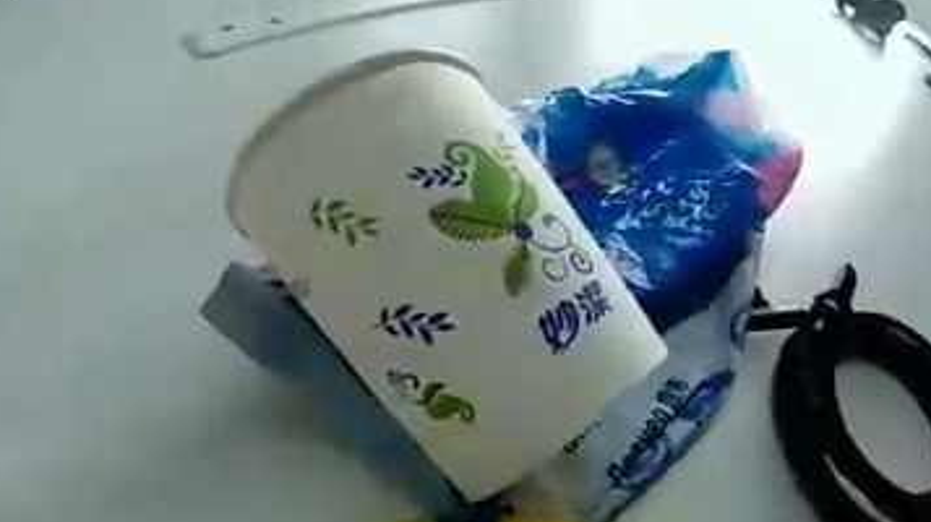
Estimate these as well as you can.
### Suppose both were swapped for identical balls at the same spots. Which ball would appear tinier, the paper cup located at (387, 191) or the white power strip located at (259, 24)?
the white power strip

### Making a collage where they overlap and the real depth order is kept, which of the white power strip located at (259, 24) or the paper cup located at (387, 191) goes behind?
the white power strip

